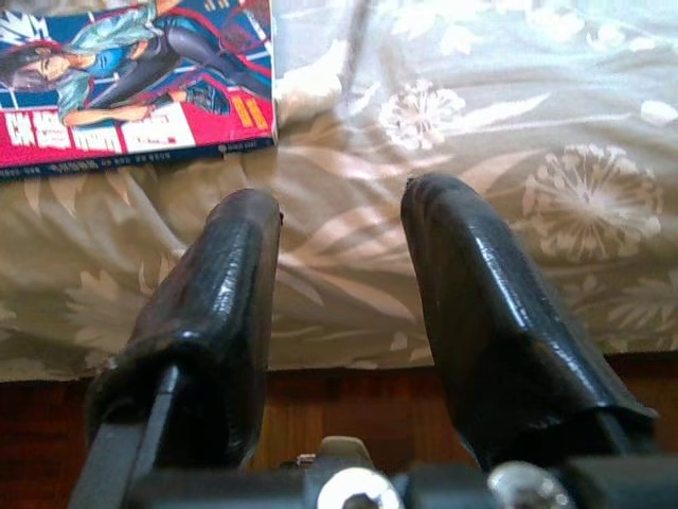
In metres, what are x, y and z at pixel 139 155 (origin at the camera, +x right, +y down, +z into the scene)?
(-0.128, -0.062, 0.274)

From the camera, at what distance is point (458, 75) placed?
30.2 centimetres

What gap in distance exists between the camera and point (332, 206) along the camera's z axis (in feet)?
0.903

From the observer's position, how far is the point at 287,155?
279 millimetres

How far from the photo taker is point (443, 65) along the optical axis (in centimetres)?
30.7

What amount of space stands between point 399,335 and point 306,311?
0.101m

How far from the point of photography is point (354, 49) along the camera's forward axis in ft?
1.037

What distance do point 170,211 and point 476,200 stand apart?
241 millimetres

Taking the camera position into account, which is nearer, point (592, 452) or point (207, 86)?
point (592, 452)

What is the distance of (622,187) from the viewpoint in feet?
0.883

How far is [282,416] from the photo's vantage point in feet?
2.057

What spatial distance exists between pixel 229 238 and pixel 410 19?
321 mm

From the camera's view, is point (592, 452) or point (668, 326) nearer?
point (592, 452)

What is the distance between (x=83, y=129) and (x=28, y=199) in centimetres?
5.9

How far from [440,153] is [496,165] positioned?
0.120 feet

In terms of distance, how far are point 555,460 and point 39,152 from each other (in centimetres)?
32.6

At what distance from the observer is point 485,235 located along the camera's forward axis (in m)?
0.068

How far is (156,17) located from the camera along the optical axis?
0.324 metres

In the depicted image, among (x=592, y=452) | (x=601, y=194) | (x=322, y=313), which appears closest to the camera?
(x=592, y=452)

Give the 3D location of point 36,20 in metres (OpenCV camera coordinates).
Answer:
(-0.235, -0.181, 0.333)

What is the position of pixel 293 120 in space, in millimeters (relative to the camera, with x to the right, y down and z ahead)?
(-28, -87, 284)

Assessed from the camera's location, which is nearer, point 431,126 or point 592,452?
point 592,452

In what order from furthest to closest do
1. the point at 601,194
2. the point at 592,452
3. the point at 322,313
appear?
1. the point at 322,313
2. the point at 601,194
3. the point at 592,452
